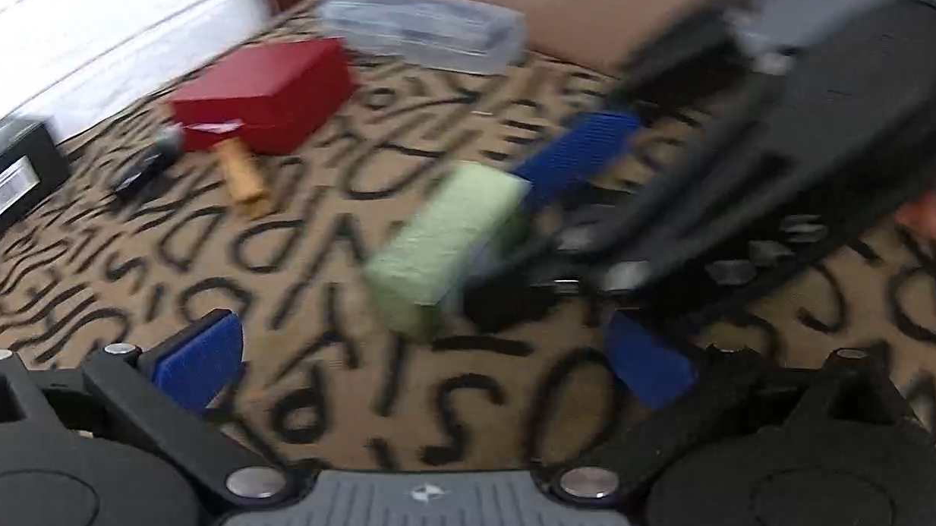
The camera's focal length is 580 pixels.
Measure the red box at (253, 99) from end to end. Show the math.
Real span ≈ 9.9 cm
Edge pixels: (171, 108), (352, 90)
Apparent span = sqrt((352 - 171)^2 + (108 - 90)^2) = 182 px
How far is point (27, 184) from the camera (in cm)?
30.7
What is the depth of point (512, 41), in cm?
30.1
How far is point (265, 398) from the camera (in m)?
0.164
